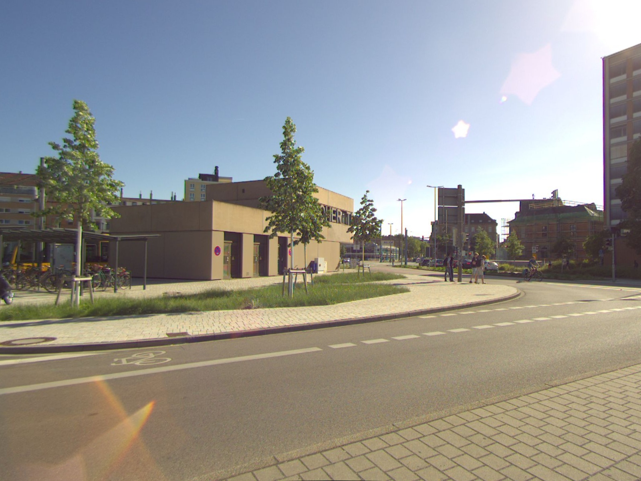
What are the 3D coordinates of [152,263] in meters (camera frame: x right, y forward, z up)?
(-10.70, 25.55, -1.43)

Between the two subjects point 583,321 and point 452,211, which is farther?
point 452,211

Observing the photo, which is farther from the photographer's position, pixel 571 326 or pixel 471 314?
pixel 471 314

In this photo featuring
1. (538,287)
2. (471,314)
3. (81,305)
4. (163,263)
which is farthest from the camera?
(163,263)

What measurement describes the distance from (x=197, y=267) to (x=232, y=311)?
568 inches

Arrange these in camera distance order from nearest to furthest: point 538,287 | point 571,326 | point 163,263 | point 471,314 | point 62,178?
1. point 571,326
2. point 471,314
3. point 62,178
4. point 538,287
5. point 163,263

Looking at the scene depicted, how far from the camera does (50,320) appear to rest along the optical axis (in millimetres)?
9176

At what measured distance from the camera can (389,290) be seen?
16264mm

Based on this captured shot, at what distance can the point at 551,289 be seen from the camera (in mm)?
16957

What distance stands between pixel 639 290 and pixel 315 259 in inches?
907

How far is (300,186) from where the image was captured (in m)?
13.7

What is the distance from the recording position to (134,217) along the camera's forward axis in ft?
86.3

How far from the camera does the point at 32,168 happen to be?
1113cm

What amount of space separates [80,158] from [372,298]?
32.0ft

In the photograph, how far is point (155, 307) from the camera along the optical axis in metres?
11.1

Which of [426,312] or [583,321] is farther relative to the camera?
[426,312]

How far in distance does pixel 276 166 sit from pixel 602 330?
10.0m

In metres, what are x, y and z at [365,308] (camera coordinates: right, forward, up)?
(1.18, 10.24, -1.70)

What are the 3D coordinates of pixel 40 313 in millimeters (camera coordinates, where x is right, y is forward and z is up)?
(-7154, 10400, -1801)

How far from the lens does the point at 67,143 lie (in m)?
11.8

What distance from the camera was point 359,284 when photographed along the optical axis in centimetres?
1776

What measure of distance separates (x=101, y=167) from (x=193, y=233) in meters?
12.5

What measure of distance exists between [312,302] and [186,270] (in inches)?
565
